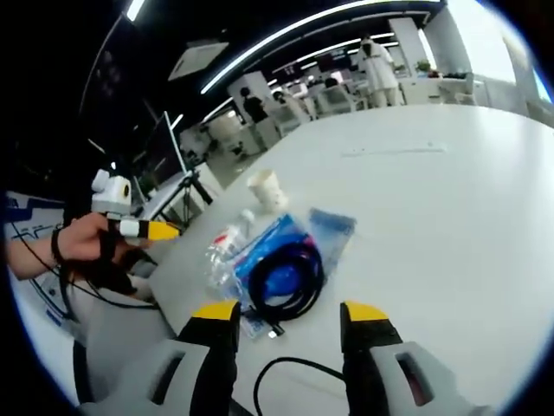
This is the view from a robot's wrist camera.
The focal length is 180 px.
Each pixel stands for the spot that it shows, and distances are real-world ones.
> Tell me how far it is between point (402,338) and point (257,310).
17.4 centimeters
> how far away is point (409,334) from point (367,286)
8.2 centimeters
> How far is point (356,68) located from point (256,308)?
342.6 centimeters
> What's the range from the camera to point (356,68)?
213.6 centimeters
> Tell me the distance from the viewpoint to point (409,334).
12.4 centimeters
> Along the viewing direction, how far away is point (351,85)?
220.1 centimeters
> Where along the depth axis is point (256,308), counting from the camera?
21.0 centimeters
